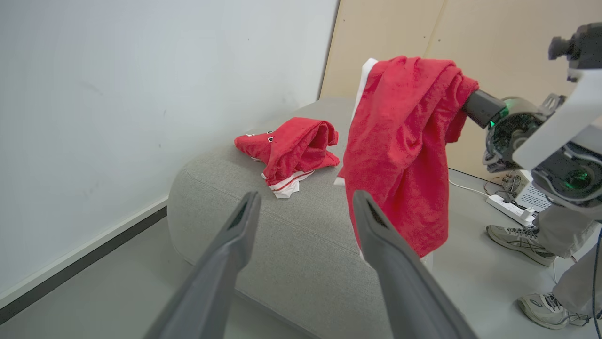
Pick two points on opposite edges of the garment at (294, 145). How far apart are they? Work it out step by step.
True size ≈ 14.1 cm
Opposite edges: (266, 165), (329, 122)
Size in pixels = √((329 − 266)² + (165 − 122)²) = 76 px
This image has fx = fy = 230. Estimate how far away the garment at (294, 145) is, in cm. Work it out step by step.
Depth = focal length × true size ÷ size in pixels = 230 × 14.1 ÷ 76 = 42.7 cm
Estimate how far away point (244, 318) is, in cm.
56.2
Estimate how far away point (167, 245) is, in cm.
69.3
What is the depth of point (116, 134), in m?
0.544
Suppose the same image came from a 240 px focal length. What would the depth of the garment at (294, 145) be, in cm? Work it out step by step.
Depth = focal length × true size ÷ size in pixels = 240 × 14.1 ÷ 76 = 44.5 cm
